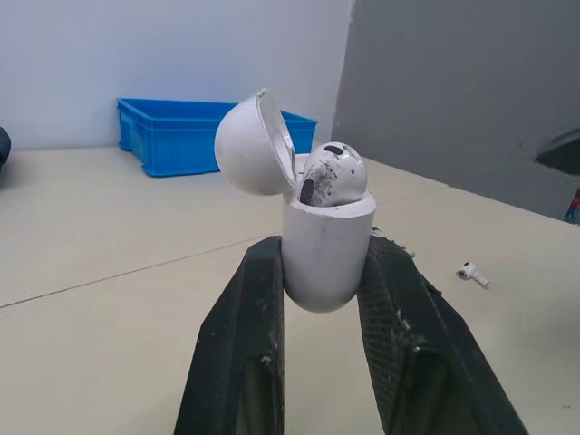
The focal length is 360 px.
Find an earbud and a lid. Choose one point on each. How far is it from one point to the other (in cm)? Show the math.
Earbud: at (468, 272), depth ~ 32.5 cm
Lid: at (255, 147), depth ~ 7.0 cm
Gap across the image ~ 18.1 cm
Depth gap = 32.5 - 7.0 = 25.5 cm
Total distance = sqrt(gap across the image**2 + depth gap**2) = sqrt(18.1**2 + 25.5**2) = 31.3 cm
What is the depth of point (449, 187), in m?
0.657
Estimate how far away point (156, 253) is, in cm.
31.1
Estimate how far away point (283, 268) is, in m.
0.083
